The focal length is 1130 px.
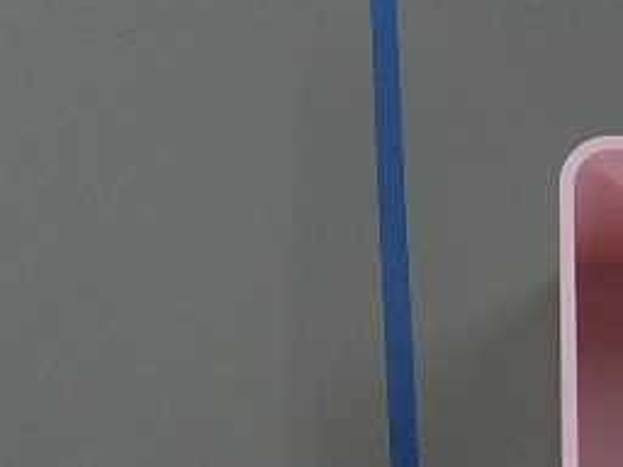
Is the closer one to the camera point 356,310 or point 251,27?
point 356,310

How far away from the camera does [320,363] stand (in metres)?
0.407

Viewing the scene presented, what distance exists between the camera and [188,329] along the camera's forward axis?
0.417 metres

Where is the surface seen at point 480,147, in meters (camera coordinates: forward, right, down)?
(0.422, 0.063, -0.033)

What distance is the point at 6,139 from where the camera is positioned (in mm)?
445

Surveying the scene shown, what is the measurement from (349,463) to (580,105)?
0.159 metres

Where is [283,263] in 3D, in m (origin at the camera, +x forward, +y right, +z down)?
(0.419, -0.010, 0.011)

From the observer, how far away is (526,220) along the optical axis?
0.412 metres

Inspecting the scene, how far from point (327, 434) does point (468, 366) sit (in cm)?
5.5

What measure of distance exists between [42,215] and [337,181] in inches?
4.24

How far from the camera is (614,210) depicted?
0.353 meters

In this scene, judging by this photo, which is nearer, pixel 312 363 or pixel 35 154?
pixel 312 363

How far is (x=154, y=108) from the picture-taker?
44.2cm

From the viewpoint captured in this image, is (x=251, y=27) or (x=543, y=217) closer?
(x=543, y=217)

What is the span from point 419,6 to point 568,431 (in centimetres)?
20.6

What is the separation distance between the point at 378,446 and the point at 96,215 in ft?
0.441

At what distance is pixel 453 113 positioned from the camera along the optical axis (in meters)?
0.427

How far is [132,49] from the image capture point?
1.474 feet

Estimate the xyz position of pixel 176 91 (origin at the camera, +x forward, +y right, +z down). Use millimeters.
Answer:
(443, -50, -53)

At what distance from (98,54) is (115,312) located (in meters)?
0.100

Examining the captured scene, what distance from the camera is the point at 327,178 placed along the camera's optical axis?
42.6 centimetres
